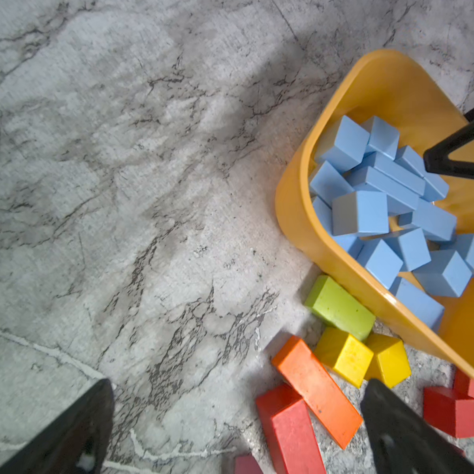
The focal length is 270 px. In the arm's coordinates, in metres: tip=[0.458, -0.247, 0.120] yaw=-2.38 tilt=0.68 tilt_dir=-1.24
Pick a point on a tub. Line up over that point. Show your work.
Tub: at (298, 229)
Where the gripper would land: (188, 334)
Offset right in the picture ≈ 0.070 m
Offset up in the picture ≈ 0.070 m
Picture right, in the arm's axes = (cos(yaw), sin(yaw)) = (cos(-2.38), sin(-2.38)) = (-0.724, -0.690)
Picture up, in the arm's axes = (-sin(yaw), cos(yaw)) = (0.690, -0.724)
Move = offset right × picture right + offset up × picture up = 0.070 × (-0.724, -0.690) + 0.070 × (0.690, -0.724) = (-0.002, -0.099) m
New position = tip + move = (0.458, -0.247) + (-0.002, -0.099) = (0.456, -0.346) m
Distance to move = √((-0.002)² + (-0.099)²) = 0.099 m
Lined up to begin with (within 0.02 m)? 0.099 ≥ 0.02, so no
